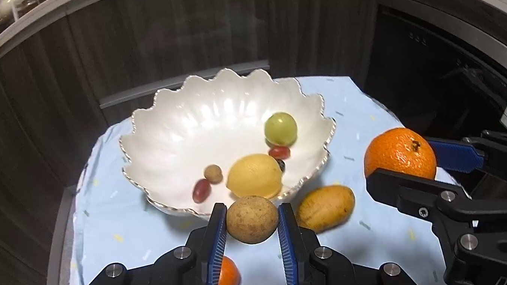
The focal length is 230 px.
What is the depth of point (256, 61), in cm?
70.8
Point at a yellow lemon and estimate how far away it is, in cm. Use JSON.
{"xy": [255, 174], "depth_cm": 24.1}
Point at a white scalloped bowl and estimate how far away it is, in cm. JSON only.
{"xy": [193, 127], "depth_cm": 37.4}
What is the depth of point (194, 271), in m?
0.073
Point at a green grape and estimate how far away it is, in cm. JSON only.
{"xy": [280, 125], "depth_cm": 31.4}
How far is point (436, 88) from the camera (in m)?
0.503
